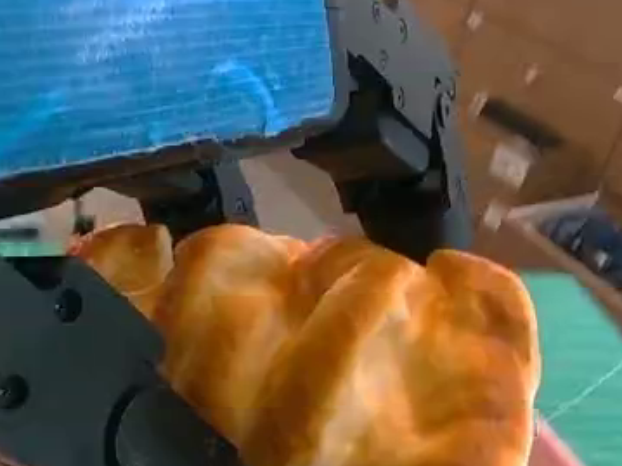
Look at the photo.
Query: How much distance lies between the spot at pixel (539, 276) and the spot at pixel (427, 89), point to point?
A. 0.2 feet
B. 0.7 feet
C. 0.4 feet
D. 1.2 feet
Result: D
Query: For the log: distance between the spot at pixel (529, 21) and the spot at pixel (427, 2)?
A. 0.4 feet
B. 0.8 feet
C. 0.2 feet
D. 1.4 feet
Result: D
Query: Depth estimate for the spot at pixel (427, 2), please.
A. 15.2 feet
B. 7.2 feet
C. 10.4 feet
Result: B
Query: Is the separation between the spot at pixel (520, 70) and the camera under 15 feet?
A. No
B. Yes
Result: B
